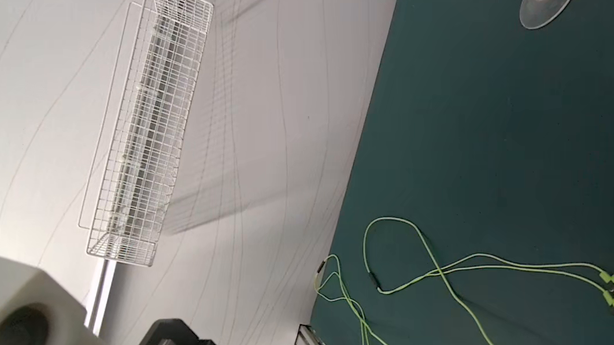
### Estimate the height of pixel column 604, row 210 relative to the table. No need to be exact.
0 mm

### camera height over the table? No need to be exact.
320 mm

